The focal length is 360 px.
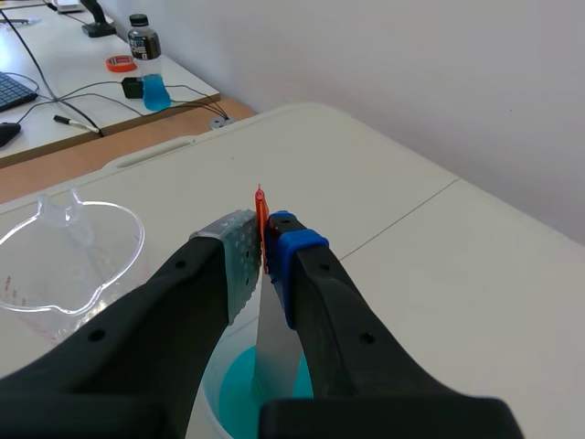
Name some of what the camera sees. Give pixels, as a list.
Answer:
- empty clear beaker (65, 252)

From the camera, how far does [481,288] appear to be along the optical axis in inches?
12.92

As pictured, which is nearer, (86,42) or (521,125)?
(521,125)

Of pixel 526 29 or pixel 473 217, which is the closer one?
pixel 473 217

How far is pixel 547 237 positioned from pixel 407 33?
36.7 cm

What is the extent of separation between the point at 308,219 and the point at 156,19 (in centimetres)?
111.0

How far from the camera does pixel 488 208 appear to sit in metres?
0.41

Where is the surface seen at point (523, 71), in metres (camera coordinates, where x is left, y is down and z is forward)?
(-0.293, -0.189, 0.459)

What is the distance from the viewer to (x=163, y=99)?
93.7 centimetres

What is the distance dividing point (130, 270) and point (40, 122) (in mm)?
865

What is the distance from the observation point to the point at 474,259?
353 mm

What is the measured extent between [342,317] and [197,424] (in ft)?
0.70

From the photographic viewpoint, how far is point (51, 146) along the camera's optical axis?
802 millimetres

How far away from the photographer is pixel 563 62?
0.42 meters

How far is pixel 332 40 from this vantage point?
0.67m

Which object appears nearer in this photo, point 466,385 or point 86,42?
point 466,385

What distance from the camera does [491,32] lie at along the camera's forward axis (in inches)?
18.35

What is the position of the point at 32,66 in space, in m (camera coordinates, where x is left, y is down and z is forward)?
(0.809, -0.460, 1.075)
